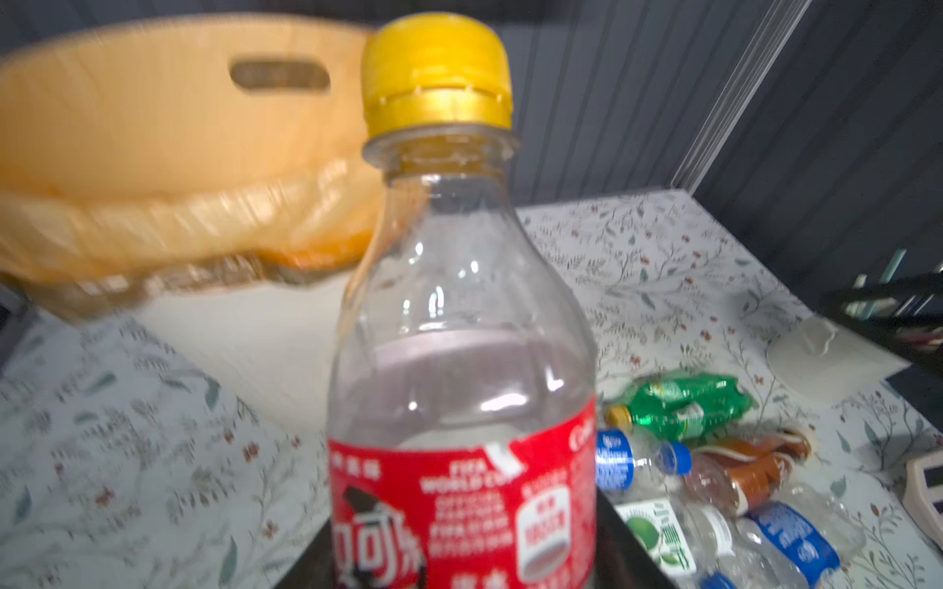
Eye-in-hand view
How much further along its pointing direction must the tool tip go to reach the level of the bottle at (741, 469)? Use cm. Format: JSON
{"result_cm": 14.8}
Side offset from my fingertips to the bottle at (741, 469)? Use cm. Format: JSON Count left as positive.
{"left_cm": -25.8}
